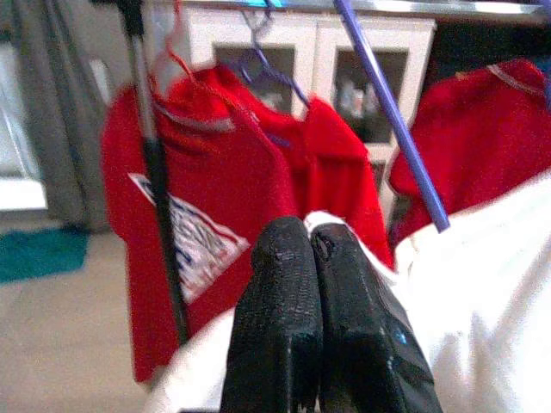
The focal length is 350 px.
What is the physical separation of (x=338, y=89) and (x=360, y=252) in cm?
113.1

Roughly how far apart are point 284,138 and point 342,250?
0.388m

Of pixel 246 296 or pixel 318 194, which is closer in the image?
pixel 246 296

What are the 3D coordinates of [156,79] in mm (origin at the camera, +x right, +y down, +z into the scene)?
(-164, -171, 465)

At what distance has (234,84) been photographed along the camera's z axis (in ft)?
1.608

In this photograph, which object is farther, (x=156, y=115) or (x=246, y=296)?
(x=156, y=115)

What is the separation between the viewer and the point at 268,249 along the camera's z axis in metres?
0.073

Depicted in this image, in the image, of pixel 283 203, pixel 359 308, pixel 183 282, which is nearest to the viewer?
pixel 359 308

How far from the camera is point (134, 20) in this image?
392mm

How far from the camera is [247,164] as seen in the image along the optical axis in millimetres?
409

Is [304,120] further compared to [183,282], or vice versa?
[183,282]

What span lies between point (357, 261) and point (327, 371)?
0.072 ft

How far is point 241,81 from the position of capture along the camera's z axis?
1.605 feet

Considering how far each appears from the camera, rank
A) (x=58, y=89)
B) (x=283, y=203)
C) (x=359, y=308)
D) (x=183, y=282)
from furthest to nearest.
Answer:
(x=58, y=89) → (x=183, y=282) → (x=283, y=203) → (x=359, y=308)

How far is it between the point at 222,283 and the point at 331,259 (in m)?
0.493

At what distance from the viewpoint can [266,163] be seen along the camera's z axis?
38.9 centimetres

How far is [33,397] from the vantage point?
0.879 metres

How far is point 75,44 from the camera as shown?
1.116 m

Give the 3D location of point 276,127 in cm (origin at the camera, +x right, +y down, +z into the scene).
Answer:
(-0.2, -10.5, 46.2)

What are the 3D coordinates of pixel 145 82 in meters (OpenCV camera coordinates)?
(-0.163, -0.154, 0.426)

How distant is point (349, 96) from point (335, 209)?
2.683 feet

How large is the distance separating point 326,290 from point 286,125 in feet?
1.325

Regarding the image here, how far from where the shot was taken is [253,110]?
0.481 meters
